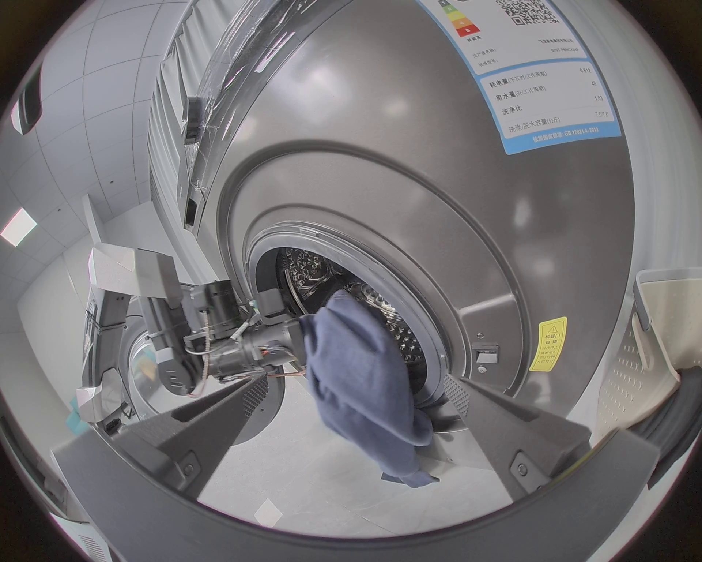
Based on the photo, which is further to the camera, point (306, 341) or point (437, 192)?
point (306, 341)

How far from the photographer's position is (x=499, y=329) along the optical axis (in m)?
0.112

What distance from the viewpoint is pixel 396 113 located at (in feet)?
0.243

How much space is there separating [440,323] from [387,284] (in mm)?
54

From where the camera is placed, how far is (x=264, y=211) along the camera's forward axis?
0.605 feet

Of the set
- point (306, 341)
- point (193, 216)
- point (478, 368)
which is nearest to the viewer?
point (478, 368)

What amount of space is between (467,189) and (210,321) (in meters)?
0.293

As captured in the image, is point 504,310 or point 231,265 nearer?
point 504,310

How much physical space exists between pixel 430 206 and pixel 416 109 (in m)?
0.050

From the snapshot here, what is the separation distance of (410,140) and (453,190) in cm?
3.3

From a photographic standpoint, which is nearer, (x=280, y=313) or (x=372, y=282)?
(x=372, y=282)

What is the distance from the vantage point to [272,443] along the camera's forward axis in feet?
1.881

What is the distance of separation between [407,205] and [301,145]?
0.083m

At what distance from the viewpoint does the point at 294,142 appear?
0.112m

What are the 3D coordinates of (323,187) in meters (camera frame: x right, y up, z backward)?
(-0.021, 0.067, -0.130)

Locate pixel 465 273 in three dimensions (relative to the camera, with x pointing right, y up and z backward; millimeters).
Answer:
(72, 4, -108)

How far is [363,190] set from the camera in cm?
11.4

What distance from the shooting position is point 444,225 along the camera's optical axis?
99 millimetres

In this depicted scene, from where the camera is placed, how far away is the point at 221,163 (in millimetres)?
159

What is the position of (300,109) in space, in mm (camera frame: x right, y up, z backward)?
(-33, 109, -94)

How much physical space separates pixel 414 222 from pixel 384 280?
5.0 centimetres

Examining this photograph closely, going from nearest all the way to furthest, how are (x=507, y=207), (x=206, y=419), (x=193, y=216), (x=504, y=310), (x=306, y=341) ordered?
1. (x=206, y=419)
2. (x=507, y=207)
3. (x=504, y=310)
4. (x=306, y=341)
5. (x=193, y=216)

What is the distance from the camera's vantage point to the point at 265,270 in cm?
28.6
